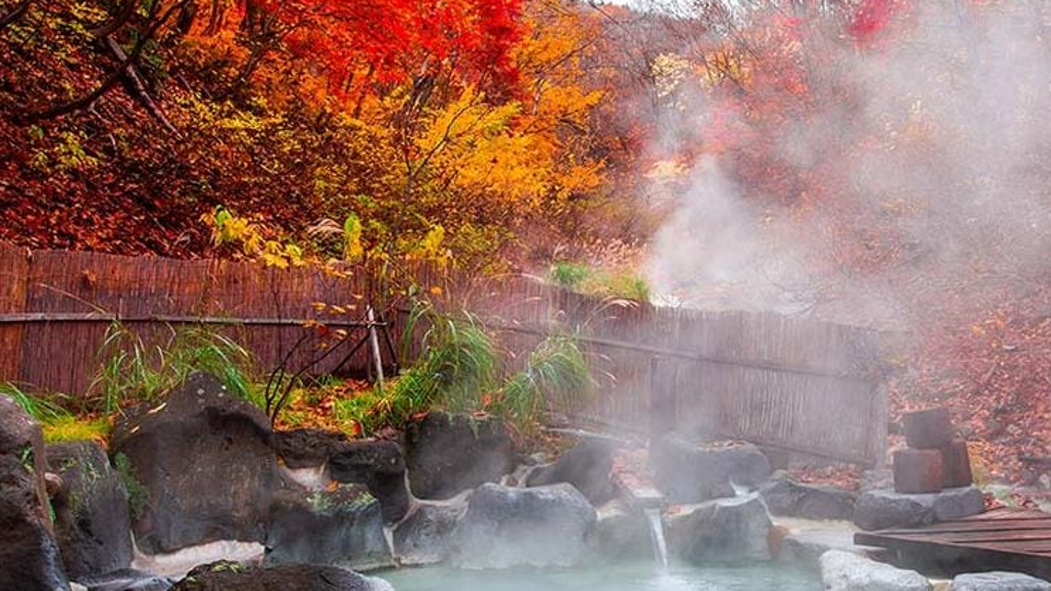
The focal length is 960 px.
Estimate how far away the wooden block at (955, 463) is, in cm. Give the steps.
Edges: (955, 438), (959, 488)
Actual span ≈ 37.8 cm
Span in pixels = √((959 − 955)² + (488 − 438)²) = 50 px
Distance from the camera = focal length × actual span ÷ span in pixels = 960 × 37.8 ÷ 50 = 725.8 cm
